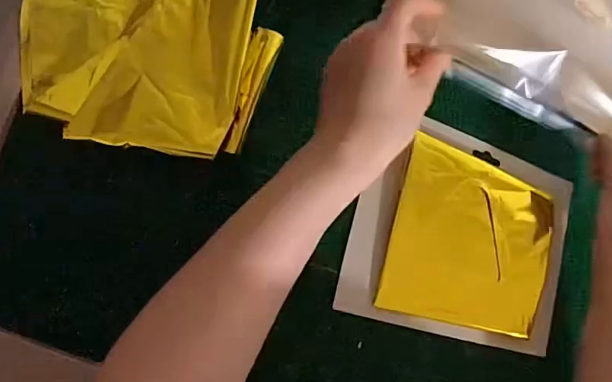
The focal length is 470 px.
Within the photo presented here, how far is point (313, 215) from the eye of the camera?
0.853 feet

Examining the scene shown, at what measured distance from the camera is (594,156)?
0.35 meters

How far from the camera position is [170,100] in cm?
30.6

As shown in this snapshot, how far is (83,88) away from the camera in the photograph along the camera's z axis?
297mm

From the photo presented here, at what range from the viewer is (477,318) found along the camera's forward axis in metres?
0.33

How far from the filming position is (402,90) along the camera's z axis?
27.0cm

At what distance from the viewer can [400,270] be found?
33.1 cm

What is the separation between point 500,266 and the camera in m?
0.34
